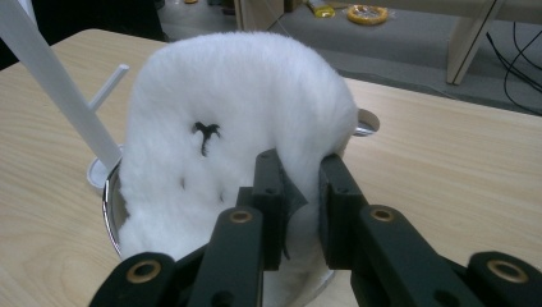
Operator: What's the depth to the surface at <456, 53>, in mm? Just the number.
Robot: 1352
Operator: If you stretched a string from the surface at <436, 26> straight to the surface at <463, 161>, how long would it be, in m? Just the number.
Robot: 1.981
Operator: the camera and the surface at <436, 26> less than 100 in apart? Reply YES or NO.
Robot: YES.
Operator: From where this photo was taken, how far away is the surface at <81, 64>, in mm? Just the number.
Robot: 456
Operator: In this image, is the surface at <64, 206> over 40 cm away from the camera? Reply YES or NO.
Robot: NO.
